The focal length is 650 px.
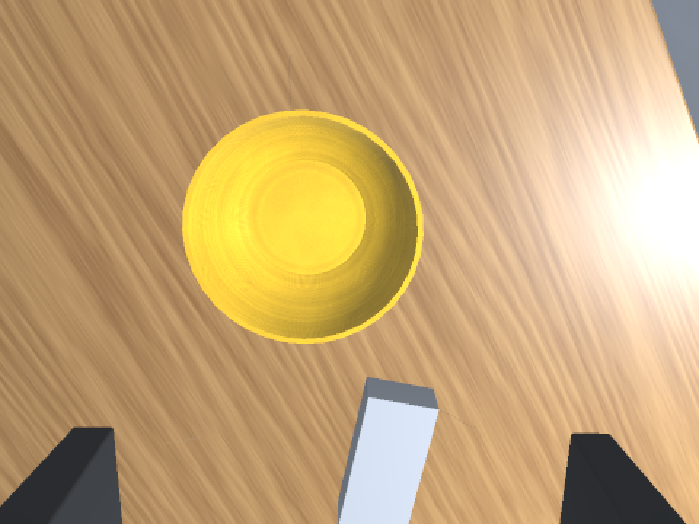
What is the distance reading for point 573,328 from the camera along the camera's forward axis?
0.408 meters

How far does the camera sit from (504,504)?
0.445 m

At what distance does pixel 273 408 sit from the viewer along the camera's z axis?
0.422m

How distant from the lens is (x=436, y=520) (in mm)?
448

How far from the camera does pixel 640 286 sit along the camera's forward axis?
40.0cm

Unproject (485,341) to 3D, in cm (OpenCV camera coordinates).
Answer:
(8.6, 5.0, 41.0)

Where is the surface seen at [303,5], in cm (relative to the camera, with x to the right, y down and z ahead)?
(-2.5, -13.9, 35.3)

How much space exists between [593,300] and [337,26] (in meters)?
0.225

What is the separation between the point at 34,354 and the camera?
1.344 ft

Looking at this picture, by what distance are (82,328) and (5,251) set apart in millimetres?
63

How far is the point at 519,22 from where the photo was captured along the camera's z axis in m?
0.356

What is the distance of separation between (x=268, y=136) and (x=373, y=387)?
0.165 m

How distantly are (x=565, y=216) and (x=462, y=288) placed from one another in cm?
7.5

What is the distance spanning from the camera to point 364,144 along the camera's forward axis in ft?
1.138
